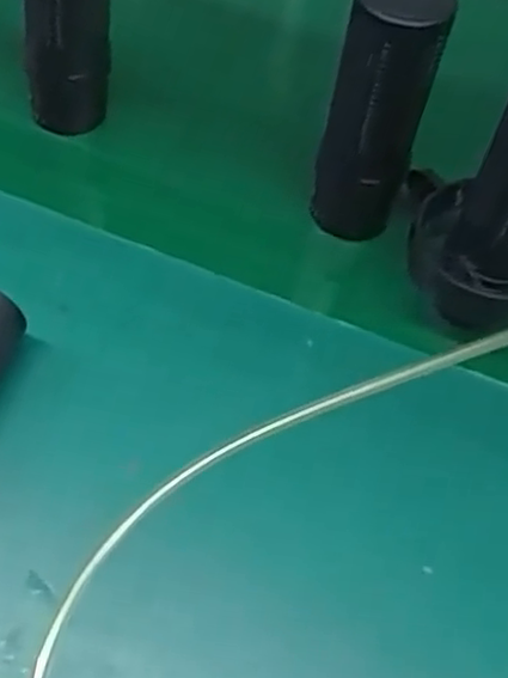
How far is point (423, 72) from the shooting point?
1.478 feet

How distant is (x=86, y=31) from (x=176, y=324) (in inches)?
7.98

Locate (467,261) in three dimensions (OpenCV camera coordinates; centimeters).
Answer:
(12.5, -4.5, 48.8)

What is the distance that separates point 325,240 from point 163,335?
0.139 metres

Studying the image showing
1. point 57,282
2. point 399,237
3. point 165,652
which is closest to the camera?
point 165,652

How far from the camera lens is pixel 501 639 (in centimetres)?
43.5

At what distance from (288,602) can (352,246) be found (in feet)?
0.832

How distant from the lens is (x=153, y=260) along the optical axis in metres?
0.522

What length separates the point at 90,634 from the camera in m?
0.399

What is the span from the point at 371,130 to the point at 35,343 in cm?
23.7

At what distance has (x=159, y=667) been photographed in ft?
1.308

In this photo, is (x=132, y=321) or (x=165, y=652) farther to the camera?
(x=132, y=321)

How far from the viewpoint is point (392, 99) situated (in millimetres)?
469

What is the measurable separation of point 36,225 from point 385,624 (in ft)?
1.050

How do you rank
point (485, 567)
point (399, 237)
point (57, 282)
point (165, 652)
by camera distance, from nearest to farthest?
point (165, 652)
point (485, 567)
point (57, 282)
point (399, 237)

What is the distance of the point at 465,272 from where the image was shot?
0.494m

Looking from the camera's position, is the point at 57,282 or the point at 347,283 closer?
the point at 57,282

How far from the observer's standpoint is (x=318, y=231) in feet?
1.859

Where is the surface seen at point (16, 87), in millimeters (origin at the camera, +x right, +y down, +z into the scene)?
(-180, -190, 609)

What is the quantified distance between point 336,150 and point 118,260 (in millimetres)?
153

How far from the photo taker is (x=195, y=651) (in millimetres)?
406

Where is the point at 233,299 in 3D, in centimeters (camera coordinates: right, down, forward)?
(-1.3, -2.5, 51.7)

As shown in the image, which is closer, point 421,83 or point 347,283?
point 421,83
